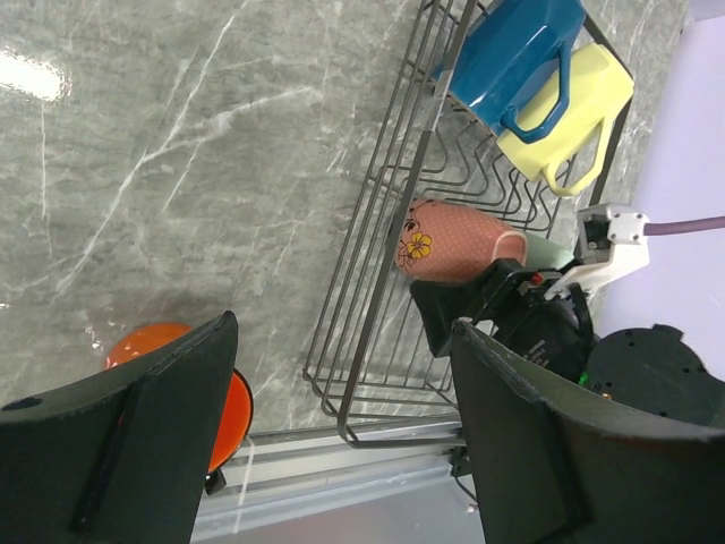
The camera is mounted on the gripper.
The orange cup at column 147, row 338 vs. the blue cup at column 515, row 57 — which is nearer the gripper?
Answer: the orange cup
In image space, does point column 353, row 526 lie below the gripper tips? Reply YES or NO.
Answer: YES
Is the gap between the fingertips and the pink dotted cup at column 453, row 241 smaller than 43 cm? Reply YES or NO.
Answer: YES
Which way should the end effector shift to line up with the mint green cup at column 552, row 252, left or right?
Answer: right
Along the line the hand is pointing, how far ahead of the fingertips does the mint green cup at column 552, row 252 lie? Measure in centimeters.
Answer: approx. 19.5 cm
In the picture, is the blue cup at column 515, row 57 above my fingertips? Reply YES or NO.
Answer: YES
